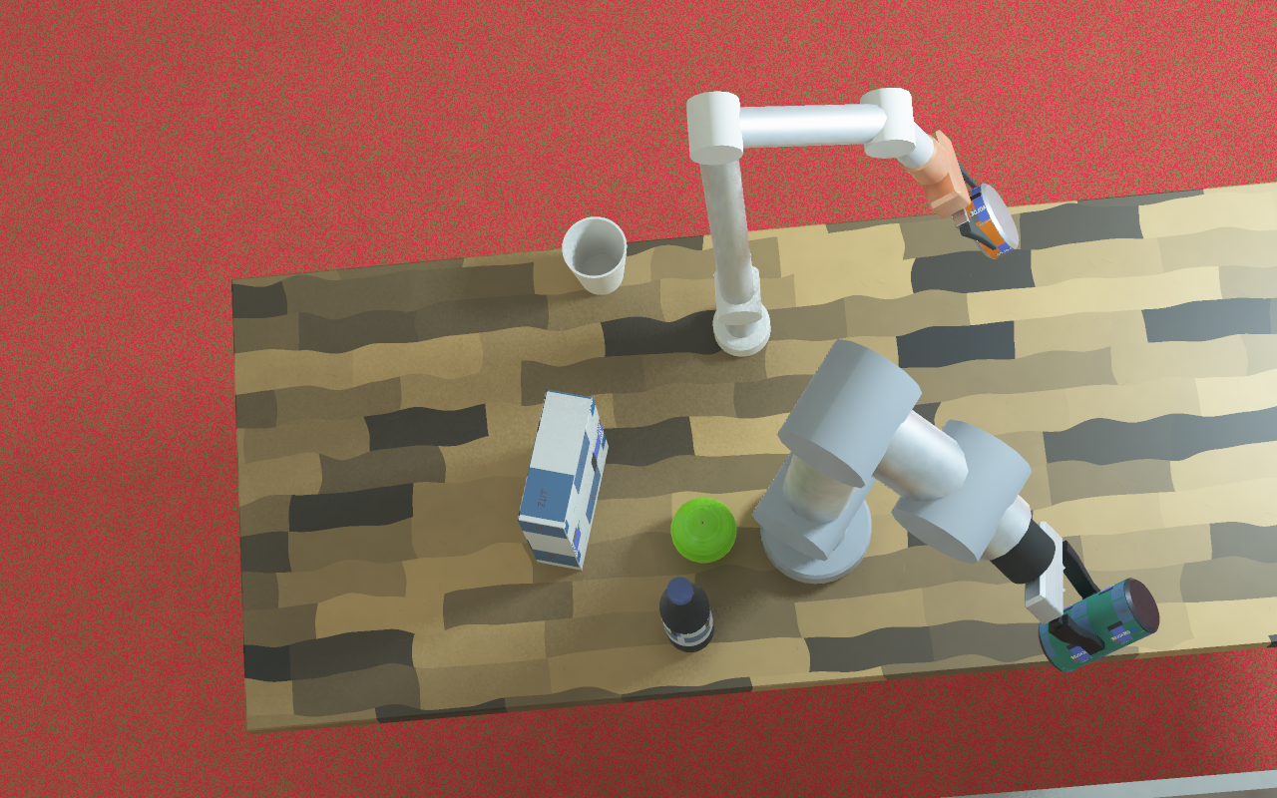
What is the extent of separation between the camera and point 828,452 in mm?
2802

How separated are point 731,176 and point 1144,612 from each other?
65.7cm

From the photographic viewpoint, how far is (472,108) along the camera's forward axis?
4412 mm

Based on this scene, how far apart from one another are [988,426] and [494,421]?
62.8cm

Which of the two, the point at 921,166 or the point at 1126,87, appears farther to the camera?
the point at 1126,87

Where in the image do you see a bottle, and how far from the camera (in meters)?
(686,615), 3.277 meters

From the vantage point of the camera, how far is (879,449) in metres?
2.827

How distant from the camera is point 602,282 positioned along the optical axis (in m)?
3.501

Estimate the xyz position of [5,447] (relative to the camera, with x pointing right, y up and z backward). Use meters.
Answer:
(-0.987, -0.075, -4.309)

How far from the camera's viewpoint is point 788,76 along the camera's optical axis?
438.8cm

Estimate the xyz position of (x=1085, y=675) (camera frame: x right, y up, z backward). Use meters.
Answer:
(0.662, -0.410, -4.089)

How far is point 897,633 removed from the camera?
3.423 m

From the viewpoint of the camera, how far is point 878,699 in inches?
161.47

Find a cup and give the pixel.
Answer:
(596,253)

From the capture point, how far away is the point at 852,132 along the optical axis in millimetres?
2951

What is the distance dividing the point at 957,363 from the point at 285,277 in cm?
87.9

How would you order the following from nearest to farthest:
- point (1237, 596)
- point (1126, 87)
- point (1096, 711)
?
point (1237, 596), point (1096, 711), point (1126, 87)

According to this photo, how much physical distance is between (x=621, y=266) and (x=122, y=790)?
49.29 inches

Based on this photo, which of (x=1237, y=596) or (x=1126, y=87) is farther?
(x=1126, y=87)
